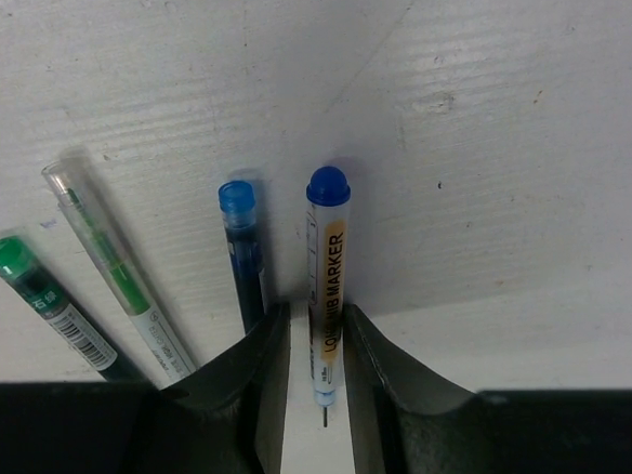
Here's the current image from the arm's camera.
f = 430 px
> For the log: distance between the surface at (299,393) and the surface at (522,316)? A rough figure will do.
9 cm.
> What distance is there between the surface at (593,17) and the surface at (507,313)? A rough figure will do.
9 cm.
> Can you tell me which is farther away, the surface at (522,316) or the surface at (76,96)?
The surface at (522,316).
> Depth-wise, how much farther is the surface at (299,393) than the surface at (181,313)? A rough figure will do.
3 cm.
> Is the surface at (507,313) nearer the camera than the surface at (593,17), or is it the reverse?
The surface at (593,17).
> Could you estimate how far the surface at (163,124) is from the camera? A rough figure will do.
11 cm.
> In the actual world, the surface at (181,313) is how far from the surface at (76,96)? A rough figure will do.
8 cm.
